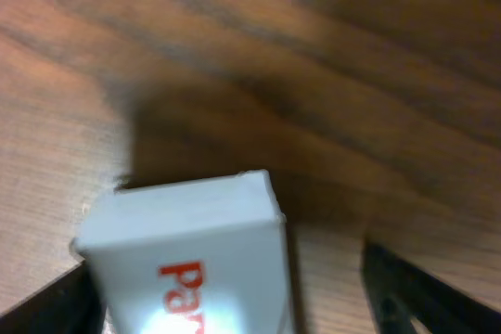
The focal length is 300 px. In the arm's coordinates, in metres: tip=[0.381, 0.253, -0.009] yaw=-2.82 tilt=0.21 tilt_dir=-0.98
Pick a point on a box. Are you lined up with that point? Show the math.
Box: at (186, 250)
Where the gripper would land: (228, 276)
Offset right in the picture: about -0.009 m
Offset up in the picture: about 0.022 m
Picture right, in the arm's axes = (cos(yaw), sin(yaw)) = (cos(-2.82), sin(-2.82)) = (-0.949, -0.316)
Picture up, in the arm's axes = (-sin(yaw), cos(yaw)) = (0.316, -0.949)
Move = offset right * picture right + offset up * picture up = -0.009 * (-0.949, -0.316) + 0.022 * (0.316, -0.949) = (0.015, -0.018) m
Target = tip + move = (0.381, 0.253) + (0.015, -0.018) = (0.396, 0.235) m
Length of the move = sqrt(0.015^2 + (-0.018)^2) = 0.023 m
Lined up (within 0.02 m)? 0.023 >= 0.02, so no
